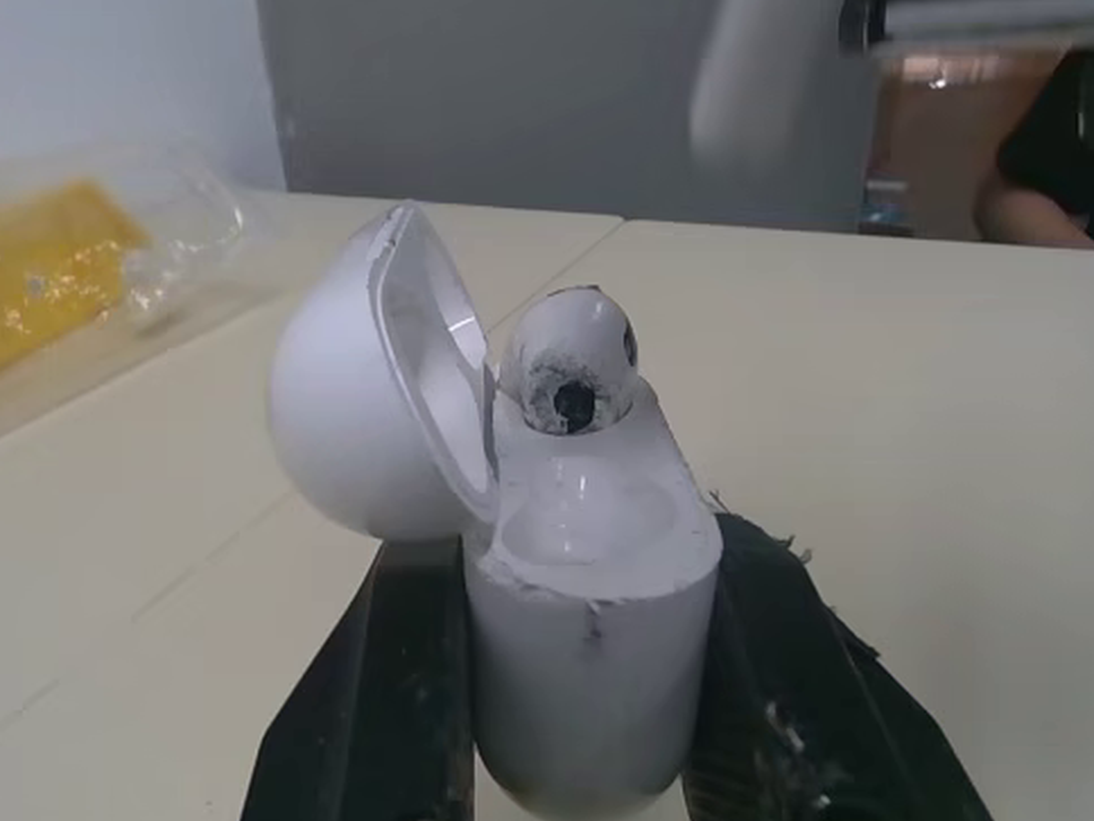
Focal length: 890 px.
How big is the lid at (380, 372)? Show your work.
Physical size ≈ 2.6 cm
Endpoints: (377, 221), (385, 539)
Size in pixels = √((385 - 377)² + (539 - 221)²) = 318 px
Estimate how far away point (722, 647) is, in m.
0.068
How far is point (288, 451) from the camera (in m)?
0.068
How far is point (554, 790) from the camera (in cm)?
7.3
